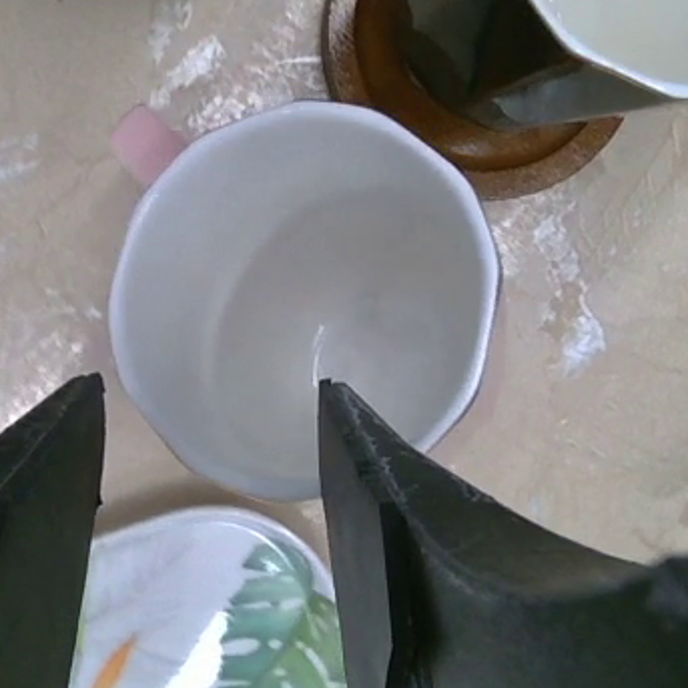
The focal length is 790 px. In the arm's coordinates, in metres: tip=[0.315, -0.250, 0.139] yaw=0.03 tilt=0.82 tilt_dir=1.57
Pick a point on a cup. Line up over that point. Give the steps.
Cup: pixel (307, 247)
Going straight down, the gripper lands at: (208, 366)
Error right in the image ≈ 0.024 m
Error up in the image ≈ 0.028 m
Image right, in the arm's axes = (cos(yaw), sin(yaw)) = (cos(0.03), sin(0.03)) = (1.000, 0.030)
Image up, in the arm's axes = (-sin(yaw), cos(yaw)) = (-0.030, 1.000)
Move = error right × image right + error up × image up = 0.024 × (1.000, 0.030) + 0.028 × (-0.030, 1.000) = (0.023, 0.029) m
New position = tip + move = (0.315, -0.250) + (0.023, 0.029) = (0.338, -0.221) m
Length of the move = √(0.023² + 0.029²) = 0.037 m
Lined up before the move (within 0.02 m)? 0.037 ≥ 0.02, so no
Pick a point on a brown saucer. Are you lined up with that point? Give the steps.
Brown saucer: pixel (504, 163)
Going straight down, the gripper lands at: (208, 366)
Error right in the image ≈ 0.100 m
Error up in the image ≈ 0.057 m
Image right, in the arm's axes = (cos(yaw), sin(yaw)) = (cos(0.03), sin(0.03)) = (1.000, 0.030)
Image up, in the arm's axes = (-sin(yaw), cos(yaw)) = (-0.030, 1.000)
Move = error right × image right + error up × image up = 0.100 × (1.000, 0.030) + 0.057 × (-0.030, 1.000) = (0.098, 0.060) m
New position = tip + move = (0.315, -0.250) + (0.098, 0.060) = (0.413, -0.190) m
Length of the move = √(0.098² + 0.060²) = 0.115 m
Lined up (within 0.02 m)? 0.115 ≥ 0.02, so no
